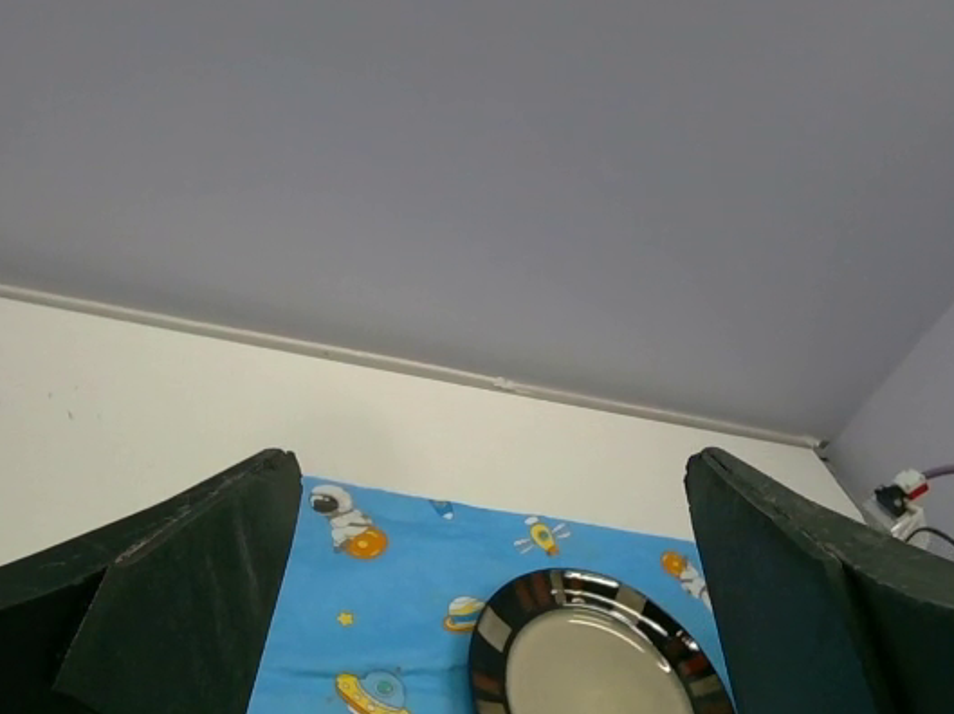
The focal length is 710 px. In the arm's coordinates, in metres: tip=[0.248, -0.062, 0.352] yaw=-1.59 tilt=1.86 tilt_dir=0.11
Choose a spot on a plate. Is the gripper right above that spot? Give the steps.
Plate: pixel (601, 704)
Spot straight below the gripper: below the picture
Gap right in the picture ~ 0.213 m
Gap up in the picture ~ 0.193 m
Picture right, in the arm's axes = (cos(yaw), sin(yaw)) = (cos(-1.59), sin(-1.59)) = (-0.019, -1.000)
Picture up, in the arm's axes = (-sin(yaw), cos(yaw)) = (1.000, -0.019)
Move = gap right * picture right + gap up * picture up = 0.213 * (-0.019, -1.000) + 0.193 * (1.000, -0.019) = (0.189, -0.217) m
New position = tip + move = (0.248, -0.062) + (0.189, -0.217) = (0.437, -0.279) m
Length of the move = sqrt(0.189**2 + (-0.217)**2) = 0.288 m
Lined up (within 0.02 m)? 0.288 >= 0.02, so no
